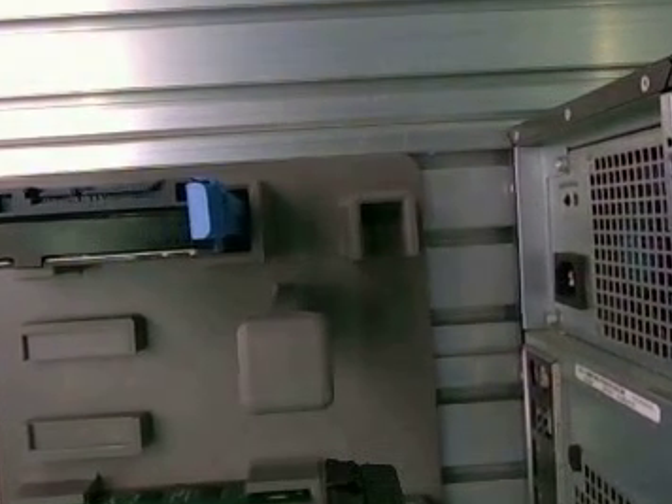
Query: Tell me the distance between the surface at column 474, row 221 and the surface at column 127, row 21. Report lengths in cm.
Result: 20.4cm.
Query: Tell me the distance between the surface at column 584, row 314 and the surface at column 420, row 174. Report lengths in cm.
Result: 10.5cm.
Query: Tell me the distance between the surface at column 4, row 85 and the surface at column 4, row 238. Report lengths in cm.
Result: 18.4cm.
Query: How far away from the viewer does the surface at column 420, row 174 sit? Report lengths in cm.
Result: 37.8cm.
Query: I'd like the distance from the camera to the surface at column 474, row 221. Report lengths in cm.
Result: 38.2cm.
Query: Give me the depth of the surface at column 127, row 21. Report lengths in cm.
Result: 37.1cm.
